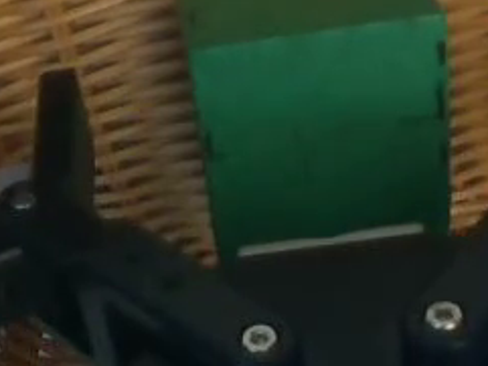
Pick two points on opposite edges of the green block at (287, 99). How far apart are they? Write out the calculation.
Actual size ≈ 4.8 cm
Edge pixels: (199, 113), (445, 77)
Size in the image = √((445 - 199)² + (113 - 77)²) = 249 px
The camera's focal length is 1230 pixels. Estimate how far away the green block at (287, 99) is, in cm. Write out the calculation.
Distance from the camera = focal length · actual size / size in the image = 1230 · 4.8 / 249 = 23.7 cm
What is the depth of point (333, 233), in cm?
25.5
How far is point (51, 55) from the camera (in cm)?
29.2
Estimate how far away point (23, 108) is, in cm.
29.8
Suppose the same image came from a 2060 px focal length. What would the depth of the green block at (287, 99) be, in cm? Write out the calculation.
Distance from the camera = focal length · actual size / size in the image = 2060 · 4.8 / 249 = 39.7 cm
